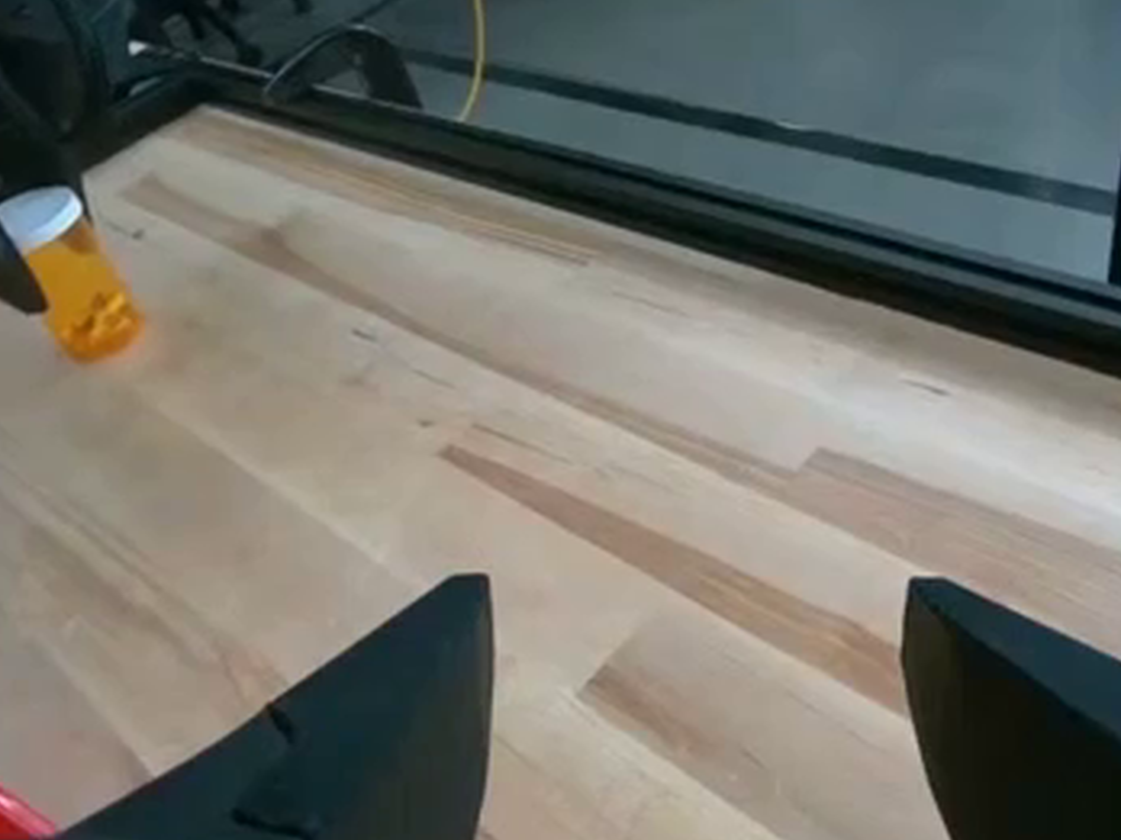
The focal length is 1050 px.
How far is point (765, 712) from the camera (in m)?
0.274
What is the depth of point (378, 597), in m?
0.333
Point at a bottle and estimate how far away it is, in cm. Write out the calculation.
Pixel: (91, 310)
Edge pixels: (29, 192), (110, 353)
Size in pixels = sqrt((110 - 29)^2 + (353 - 192)^2) = 180 px
Physical size ≈ 7.5 cm
Depth = focal length * physical size / size in pixels = 1050 * 7.5 / 180 = 43.8 cm
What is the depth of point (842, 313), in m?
0.385
